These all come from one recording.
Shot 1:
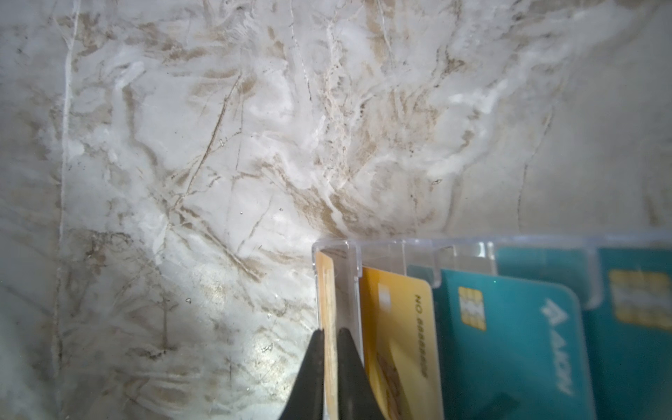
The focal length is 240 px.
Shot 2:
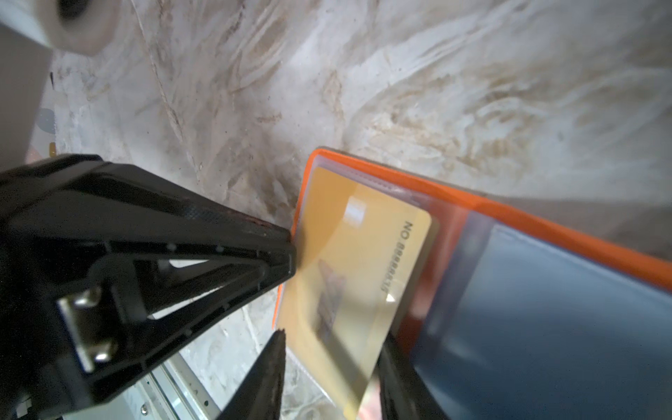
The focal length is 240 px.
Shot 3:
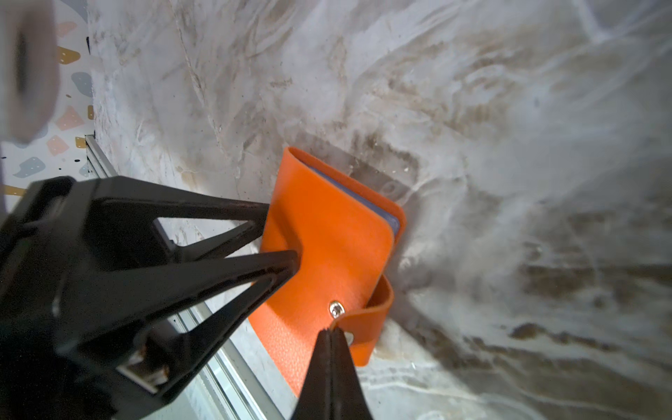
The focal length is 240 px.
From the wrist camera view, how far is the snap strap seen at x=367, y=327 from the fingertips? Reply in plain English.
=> Something like 1.7cm.
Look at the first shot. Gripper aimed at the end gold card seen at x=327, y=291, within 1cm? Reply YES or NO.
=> NO
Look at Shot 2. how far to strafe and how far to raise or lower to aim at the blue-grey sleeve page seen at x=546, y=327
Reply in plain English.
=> Roughly 6.1cm right and 3.0cm up.
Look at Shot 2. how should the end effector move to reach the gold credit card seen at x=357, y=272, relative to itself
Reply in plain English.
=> The gold credit card seen at x=357, y=272 is 1.1cm right, 2.6cm up and 0.8cm forward.
